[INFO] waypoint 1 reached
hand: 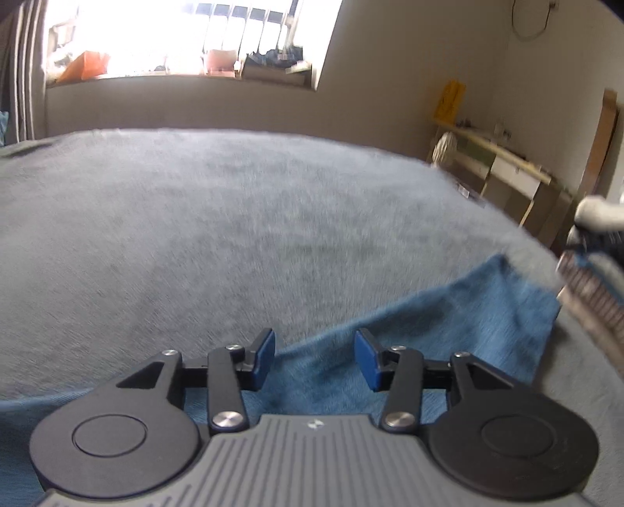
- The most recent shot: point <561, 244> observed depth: 1157 millimetres
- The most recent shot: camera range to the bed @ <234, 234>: 299 millimetres
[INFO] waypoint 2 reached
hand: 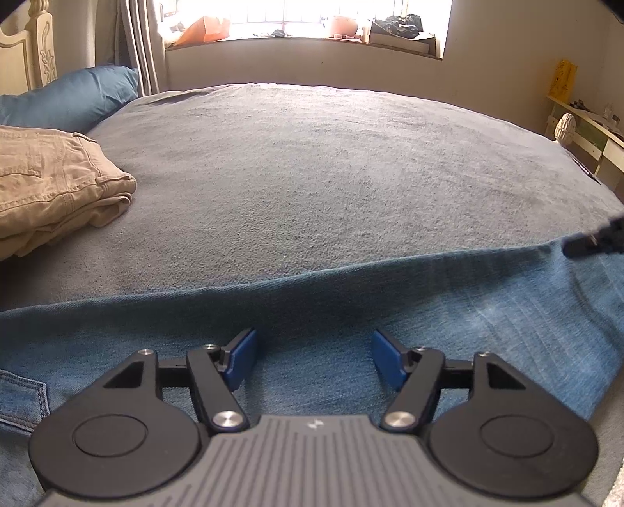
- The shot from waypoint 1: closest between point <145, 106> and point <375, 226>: Point <375, 226>
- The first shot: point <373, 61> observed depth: 1227 millimetres
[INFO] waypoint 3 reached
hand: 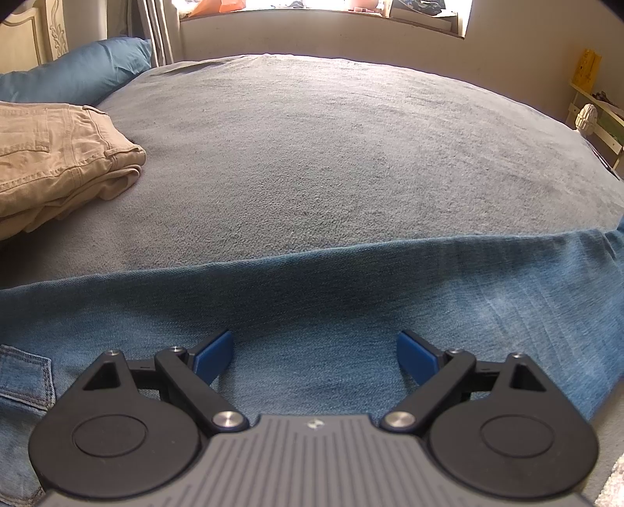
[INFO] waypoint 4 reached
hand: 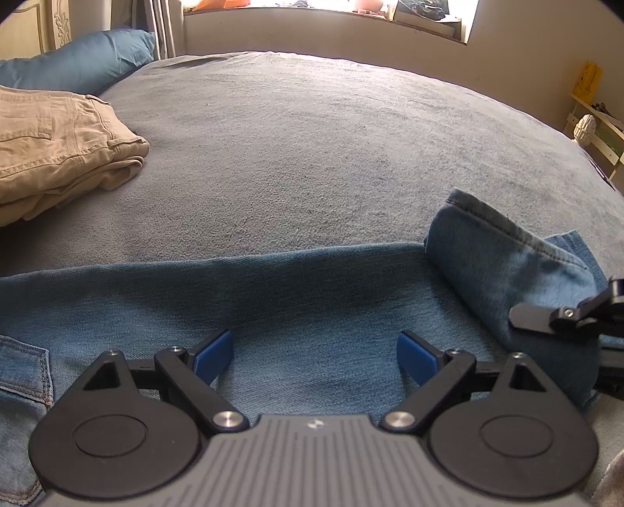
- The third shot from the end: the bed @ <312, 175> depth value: 308 millimetres
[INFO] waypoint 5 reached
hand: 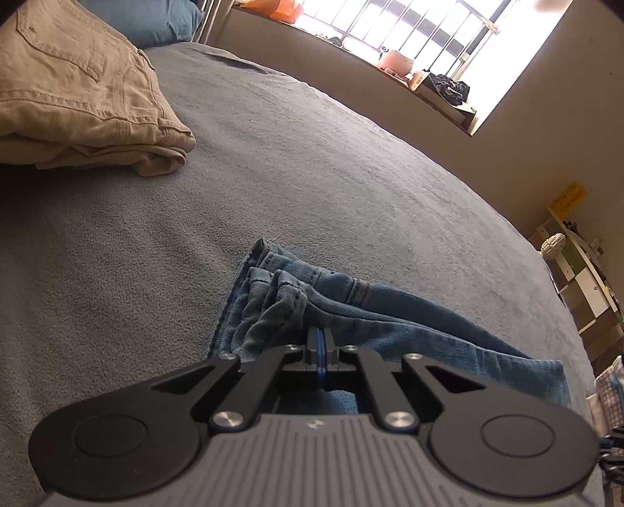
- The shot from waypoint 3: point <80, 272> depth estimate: 183 millimetres
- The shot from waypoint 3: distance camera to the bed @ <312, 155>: 283 millimetres
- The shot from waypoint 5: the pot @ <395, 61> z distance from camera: 1408 millimetres
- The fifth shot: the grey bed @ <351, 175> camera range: 387 millimetres
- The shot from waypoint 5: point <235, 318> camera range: 160 millimetres
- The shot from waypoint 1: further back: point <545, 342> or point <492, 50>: Point <492, 50>
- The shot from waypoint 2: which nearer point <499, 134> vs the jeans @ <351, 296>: The jeans @ <351, 296>
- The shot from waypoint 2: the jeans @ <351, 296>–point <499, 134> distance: 659 millimetres
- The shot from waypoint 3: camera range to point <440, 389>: 73 millimetres
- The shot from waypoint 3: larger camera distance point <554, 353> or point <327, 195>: Point <327, 195>
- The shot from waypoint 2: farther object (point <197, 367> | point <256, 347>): Point <256, 347>
